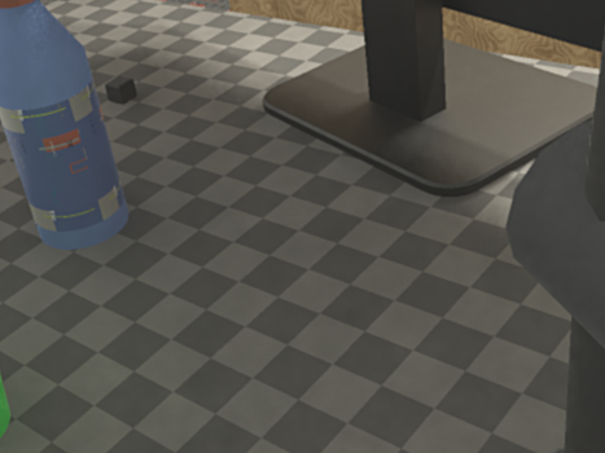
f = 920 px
depth of the cube at (121, 89):
0.771 m.
depth of point (407, 79):
0.660 m.
depth of point (179, 100):
0.772 m.
depth of point (92, 216):
0.595 m.
depth of point (590, 262):
0.267 m.
depth of point (507, 69):
0.720 m.
straight-line distance the cube at (121, 89) to point (92, 216):
0.208 m.
